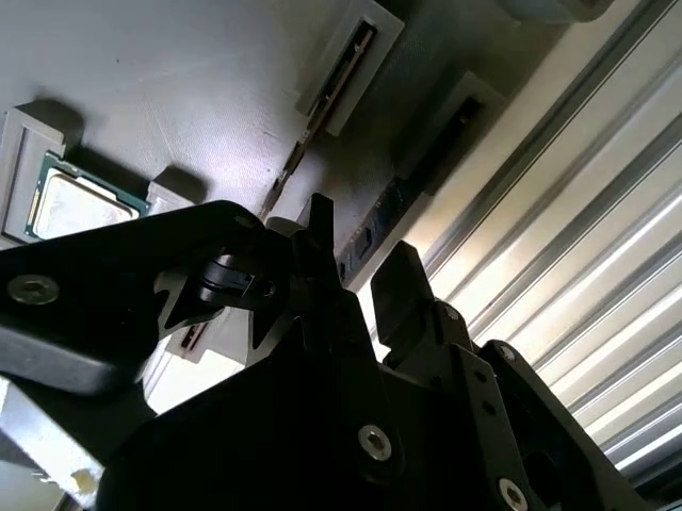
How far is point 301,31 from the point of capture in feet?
0.43

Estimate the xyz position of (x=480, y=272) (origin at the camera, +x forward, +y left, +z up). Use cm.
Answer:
(18.2, -6.1, -0.7)

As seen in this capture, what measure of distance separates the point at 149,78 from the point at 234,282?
0.09 m

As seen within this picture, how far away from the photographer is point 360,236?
0.16 meters

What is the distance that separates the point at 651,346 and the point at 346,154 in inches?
6.88

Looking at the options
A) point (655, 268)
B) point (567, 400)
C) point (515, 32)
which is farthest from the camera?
point (567, 400)

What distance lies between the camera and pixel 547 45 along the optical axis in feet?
0.45

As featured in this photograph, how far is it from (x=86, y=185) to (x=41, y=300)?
9.8cm

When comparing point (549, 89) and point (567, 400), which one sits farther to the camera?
point (567, 400)

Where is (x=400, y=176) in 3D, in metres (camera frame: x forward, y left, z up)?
(0.144, -0.021, 0.027)

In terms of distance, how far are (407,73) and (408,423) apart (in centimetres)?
10.9

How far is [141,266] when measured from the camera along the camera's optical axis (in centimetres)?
7.9

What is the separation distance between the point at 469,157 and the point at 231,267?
0.10 metres

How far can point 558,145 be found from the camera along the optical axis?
15.4 centimetres

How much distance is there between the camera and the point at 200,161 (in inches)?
6.01

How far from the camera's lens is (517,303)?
7.47 inches

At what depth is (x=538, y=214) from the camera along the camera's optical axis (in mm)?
168

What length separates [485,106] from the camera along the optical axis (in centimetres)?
12.1

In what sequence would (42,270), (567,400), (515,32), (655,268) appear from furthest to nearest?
(567,400)
(655,268)
(515,32)
(42,270)

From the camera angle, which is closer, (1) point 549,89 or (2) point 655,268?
(1) point 549,89

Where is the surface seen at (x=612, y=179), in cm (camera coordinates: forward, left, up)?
(16.0, -10.4, 2.9)
